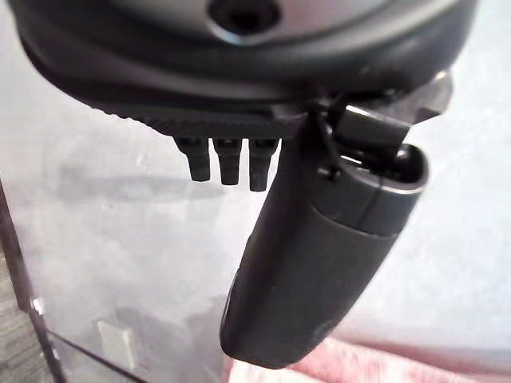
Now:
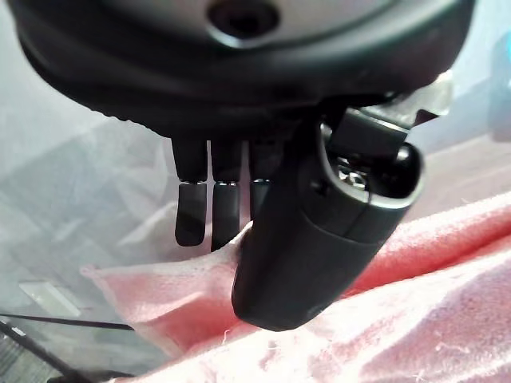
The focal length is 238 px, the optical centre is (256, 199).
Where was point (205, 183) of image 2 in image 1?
moved
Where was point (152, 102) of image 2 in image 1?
on the gripper
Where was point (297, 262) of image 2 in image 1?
moved
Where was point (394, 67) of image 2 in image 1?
on the gripper
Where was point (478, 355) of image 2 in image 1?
out of view
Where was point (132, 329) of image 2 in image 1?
out of view
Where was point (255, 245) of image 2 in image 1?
on the gripper
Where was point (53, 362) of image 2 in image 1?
out of view
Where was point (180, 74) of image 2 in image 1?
on the gripper
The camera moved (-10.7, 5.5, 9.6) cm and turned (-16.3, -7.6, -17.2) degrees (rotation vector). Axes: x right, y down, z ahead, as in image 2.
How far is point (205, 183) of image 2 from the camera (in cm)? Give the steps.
Match in image 1: it moved, so can't triangulate
Estimated depth ≈ 5.6 cm
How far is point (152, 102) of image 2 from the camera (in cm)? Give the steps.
Match in image 1: it moves with the camera, so can't triangulate
Estimated depth ≈ 5.0 cm
